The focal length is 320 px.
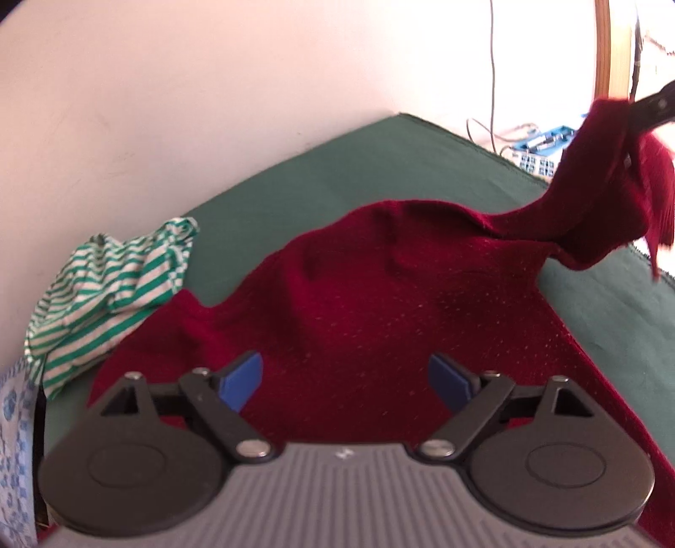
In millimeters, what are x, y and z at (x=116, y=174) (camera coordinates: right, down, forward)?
(-387, -179, 395)

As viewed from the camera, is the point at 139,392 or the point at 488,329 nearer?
the point at 139,392

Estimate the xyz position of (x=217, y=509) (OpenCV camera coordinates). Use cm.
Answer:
(-2.2, 3.8, 3.9)

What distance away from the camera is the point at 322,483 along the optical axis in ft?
0.161

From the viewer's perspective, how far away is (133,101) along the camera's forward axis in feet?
1.117

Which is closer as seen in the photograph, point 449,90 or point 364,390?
point 364,390

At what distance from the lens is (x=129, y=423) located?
57 millimetres

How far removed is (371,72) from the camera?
1.592 ft

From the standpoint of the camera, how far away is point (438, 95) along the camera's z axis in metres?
0.569

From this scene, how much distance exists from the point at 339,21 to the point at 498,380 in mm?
565

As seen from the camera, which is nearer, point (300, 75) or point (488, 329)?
point (488, 329)

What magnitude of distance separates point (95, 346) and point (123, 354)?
0.152 ft

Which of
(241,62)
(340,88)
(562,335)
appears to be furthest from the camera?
(340,88)

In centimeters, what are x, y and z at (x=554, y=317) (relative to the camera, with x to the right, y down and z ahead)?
(16.6, 2.8, 22.0)

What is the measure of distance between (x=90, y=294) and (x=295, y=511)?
35.6cm

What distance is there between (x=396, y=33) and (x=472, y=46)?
0.199 metres

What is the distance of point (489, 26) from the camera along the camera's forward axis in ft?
1.588

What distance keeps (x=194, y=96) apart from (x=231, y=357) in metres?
0.401

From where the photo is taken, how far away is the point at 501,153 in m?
0.590

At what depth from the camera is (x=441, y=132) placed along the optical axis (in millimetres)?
466

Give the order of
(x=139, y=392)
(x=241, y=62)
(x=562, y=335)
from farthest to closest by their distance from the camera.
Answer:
(x=241, y=62)
(x=562, y=335)
(x=139, y=392)

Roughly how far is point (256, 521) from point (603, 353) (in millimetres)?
276

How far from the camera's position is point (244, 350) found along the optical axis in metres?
0.273
